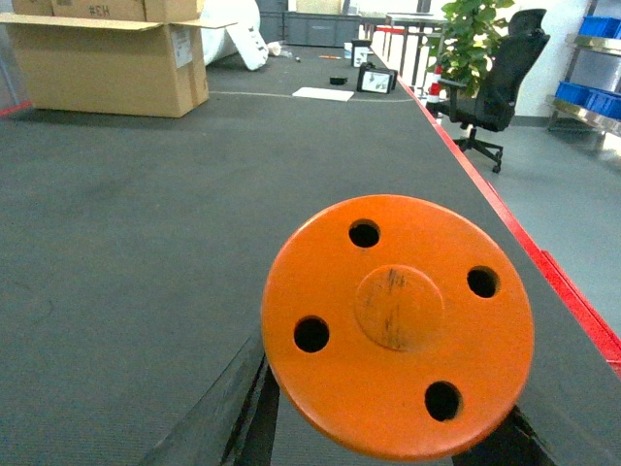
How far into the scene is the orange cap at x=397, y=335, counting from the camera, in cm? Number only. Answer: 6.6
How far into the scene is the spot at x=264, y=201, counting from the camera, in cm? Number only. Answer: 73.0
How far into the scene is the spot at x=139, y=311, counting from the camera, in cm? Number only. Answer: 46.3
